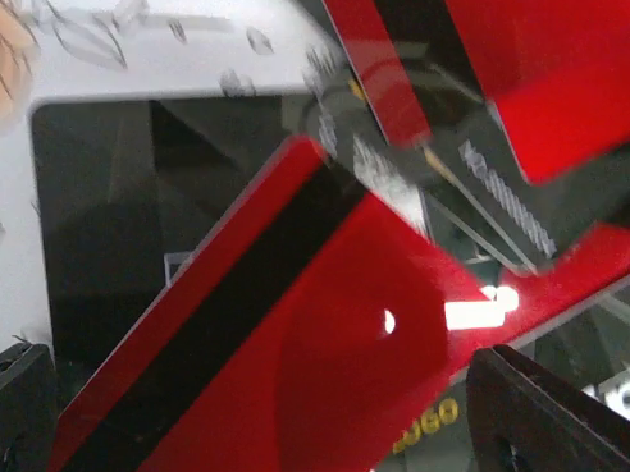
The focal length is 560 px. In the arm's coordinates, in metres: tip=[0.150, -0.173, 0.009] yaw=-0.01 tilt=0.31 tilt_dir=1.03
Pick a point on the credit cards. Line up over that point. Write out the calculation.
Credit cards: at (310, 356)
Where the gripper would land: (259, 359)
Error right in the picture ~ 0.010 m
Error up in the picture ~ 0.000 m
Picture right, in the arm's axes = (cos(yaw), sin(yaw)) = (cos(-0.01), sin(-0.01)) = (1.000, -0.010)
Picture up, in the arm's axes = (-sin(yaw), cos(yaw)) = (0.010, 1.000)
Move = error right * picture right + error up * picture up = 0.010 * (1.000, -0.010) + 0.000 * (0.010, 1.000) = (0.010, 0.000) m
Goal = tip + move = (0.150, -0.173) + (0.010, 0.000) = (0.160, -0.173) m
Distance to move = sqrt(0.010**2 + 0.000**2) = 0.010 m
Lined up already (within 0.02 m)? 0.010 < 0.02, so yes
